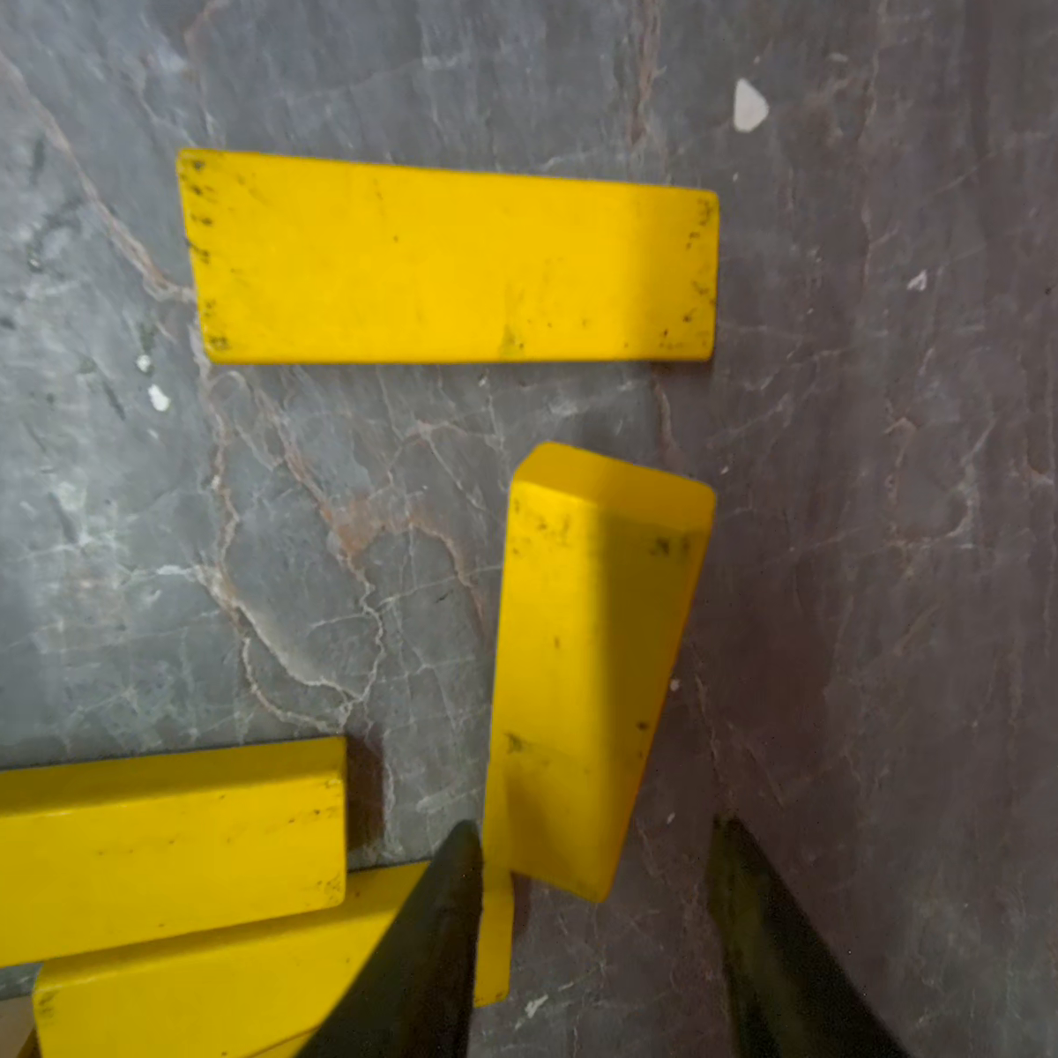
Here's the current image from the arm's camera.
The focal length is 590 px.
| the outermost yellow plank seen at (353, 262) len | 4 inches. |
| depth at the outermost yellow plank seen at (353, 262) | 4 inches. |
